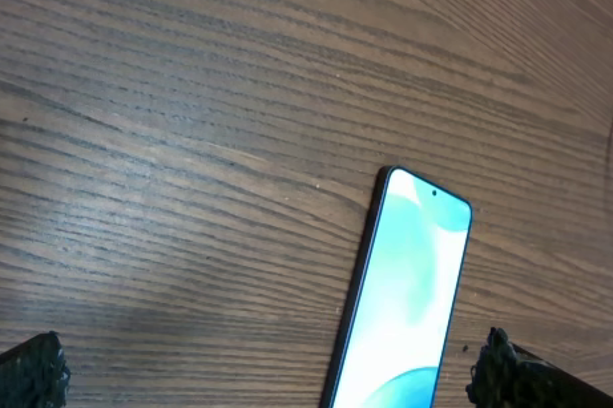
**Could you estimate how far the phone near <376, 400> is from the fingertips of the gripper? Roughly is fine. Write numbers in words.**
Sixteen centimetres.

